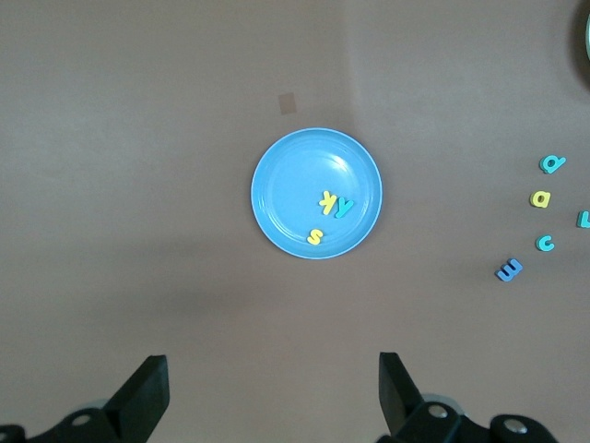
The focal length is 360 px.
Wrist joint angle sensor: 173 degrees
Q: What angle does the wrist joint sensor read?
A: The wrist joint sensor reads 173 degrees.
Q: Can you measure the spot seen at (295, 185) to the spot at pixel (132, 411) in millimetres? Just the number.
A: 457
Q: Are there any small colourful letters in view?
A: Yes, there are several small colourful letters in view.
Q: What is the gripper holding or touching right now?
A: The gripper isn't holding or touching anything.
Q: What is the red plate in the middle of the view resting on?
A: The plate is actually blue, and it is resting on a plain greyish-brown surface.
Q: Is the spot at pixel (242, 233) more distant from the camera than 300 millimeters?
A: Yes.
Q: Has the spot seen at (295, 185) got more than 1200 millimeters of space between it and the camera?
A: No.
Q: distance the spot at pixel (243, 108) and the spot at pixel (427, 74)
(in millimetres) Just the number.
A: 281
